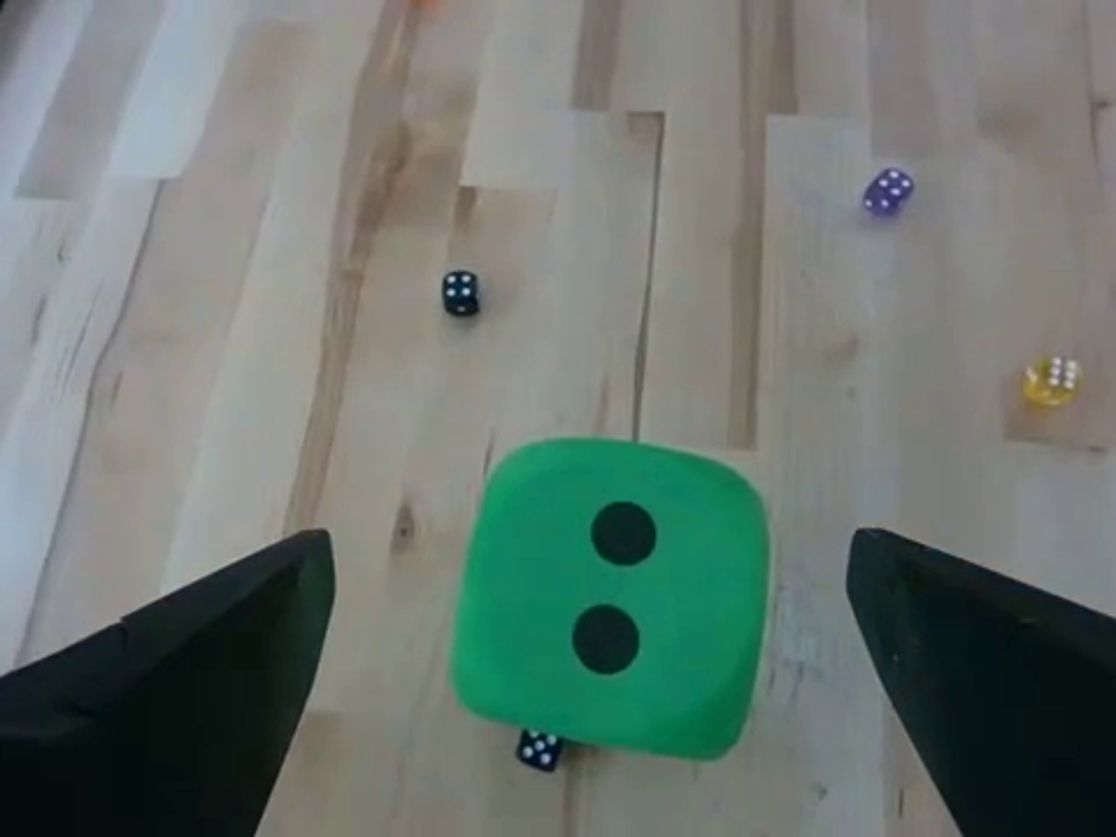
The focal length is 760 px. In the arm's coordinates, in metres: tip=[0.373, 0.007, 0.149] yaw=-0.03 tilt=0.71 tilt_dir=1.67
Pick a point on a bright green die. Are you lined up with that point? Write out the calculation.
Bright green die: pixel (617, 573)
Going straight down, the gripper lands at: (606, 617)
Offset right in the image ≈ 0.004 m
Offset up in the image ≈ 0.011 m
Image right, in the arm's axes = (cos(yaw), sin(yaw)) = (cos(-0.03), sin(-0.03)) = (1.000, -0.030)
Image up, in the arm's axes = (-sin(yaw), cos(yaw)) = (0.030, 1.000)
Move = offset right × image right + offset up × image up = 0.004 × (1.000, -0.030) + 0.011 × (0.030, 1.000) = (0.004, 0.011) m
Goal = tip + move = (0.373, 0.007) + (0.004, 0.011) = (0.377, 0.018) m
Length of the move = √(0.004² + 0.011²) = 0.012 m
Lined up (within 0.02 m)? 0.012 < 0.02, so yes
